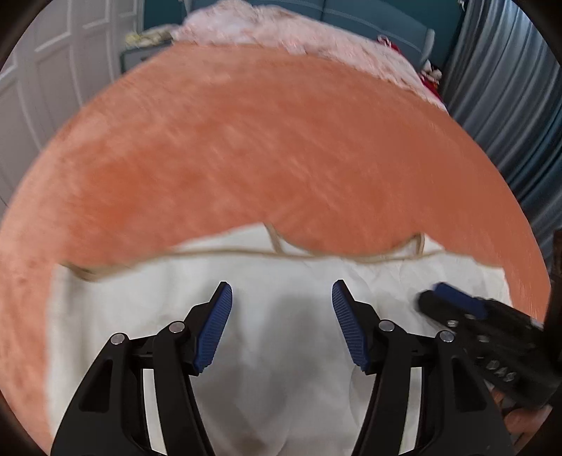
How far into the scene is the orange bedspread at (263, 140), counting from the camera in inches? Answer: 11.6 inches.
